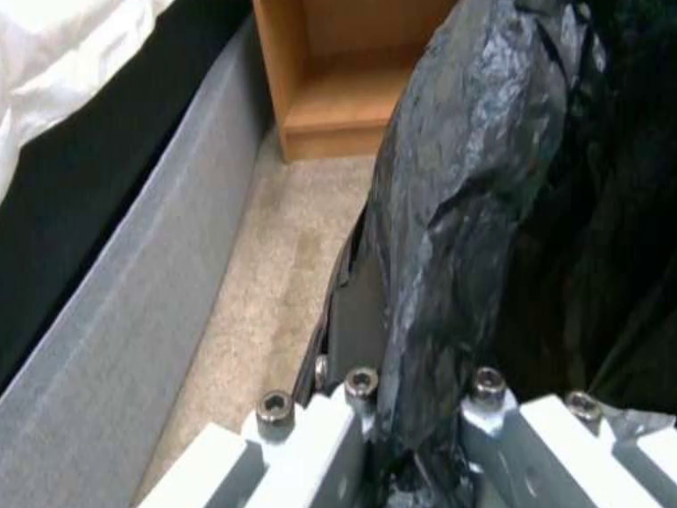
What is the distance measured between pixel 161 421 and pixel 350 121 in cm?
56.8

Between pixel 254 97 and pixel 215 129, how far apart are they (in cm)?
21.1

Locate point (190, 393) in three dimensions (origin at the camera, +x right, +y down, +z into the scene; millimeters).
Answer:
(-216, 153, 643)

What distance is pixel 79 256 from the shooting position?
0.521 meters

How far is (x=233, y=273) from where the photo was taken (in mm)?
793

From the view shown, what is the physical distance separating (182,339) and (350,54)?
2.388ft

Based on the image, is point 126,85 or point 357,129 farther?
point 357,129

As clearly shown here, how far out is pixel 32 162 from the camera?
1.503ft

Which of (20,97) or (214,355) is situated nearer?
(20,97)

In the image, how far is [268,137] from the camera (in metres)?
1.062

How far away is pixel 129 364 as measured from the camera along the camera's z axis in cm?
54.7

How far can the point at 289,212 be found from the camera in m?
0.877

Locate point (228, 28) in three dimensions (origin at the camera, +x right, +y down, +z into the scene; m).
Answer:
(-0.228, -0.353, 0.935)

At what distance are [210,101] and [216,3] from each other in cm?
18.7

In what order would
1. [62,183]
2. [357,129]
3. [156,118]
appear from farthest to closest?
1. [357,129]
2. [156,118]
3. [62,183]

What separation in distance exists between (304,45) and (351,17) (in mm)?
134

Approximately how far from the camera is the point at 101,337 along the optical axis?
0.508m

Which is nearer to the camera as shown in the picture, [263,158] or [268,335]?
[268,335]

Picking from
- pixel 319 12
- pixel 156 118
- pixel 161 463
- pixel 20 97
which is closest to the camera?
pixel 20 97

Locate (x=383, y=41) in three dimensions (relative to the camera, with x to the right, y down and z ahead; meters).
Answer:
(0.119, -0.412, 1.144)

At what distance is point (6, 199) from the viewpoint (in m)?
0.428

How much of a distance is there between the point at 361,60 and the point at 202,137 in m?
0.505

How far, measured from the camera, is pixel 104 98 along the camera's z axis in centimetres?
56.3
